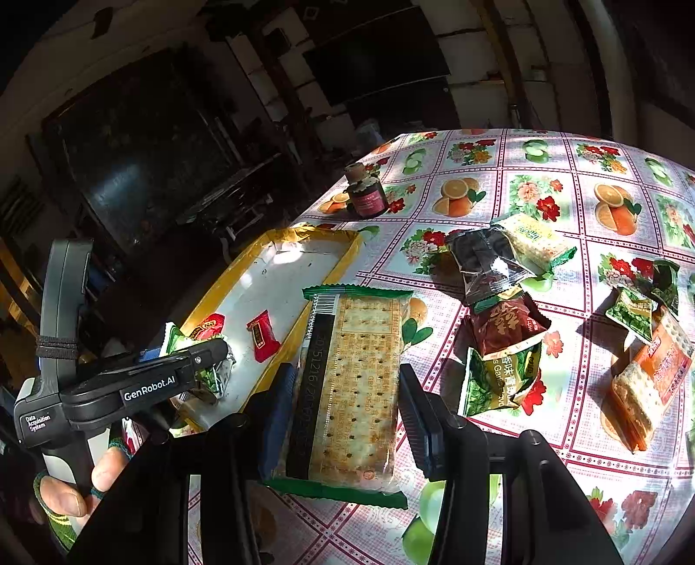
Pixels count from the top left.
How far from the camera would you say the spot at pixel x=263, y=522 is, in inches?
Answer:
6.2 inches, roughly.
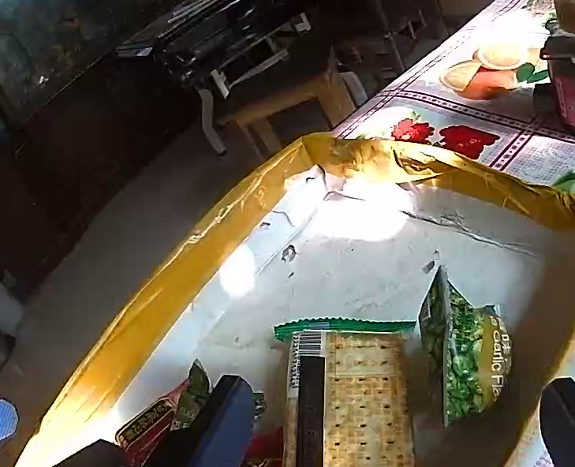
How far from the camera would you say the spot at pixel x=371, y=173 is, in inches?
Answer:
10.3 inches, roughly.
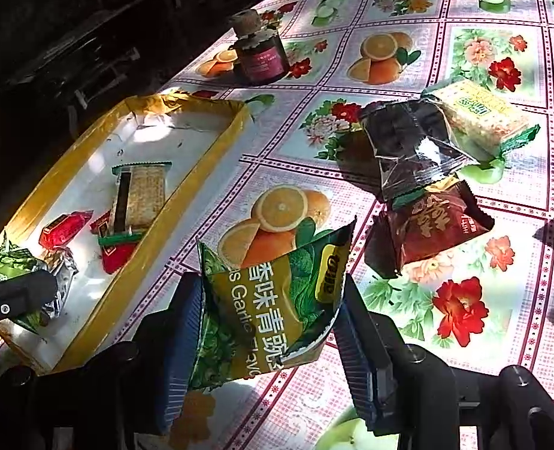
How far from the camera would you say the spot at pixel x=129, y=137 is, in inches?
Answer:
16.9 inches, roughly.
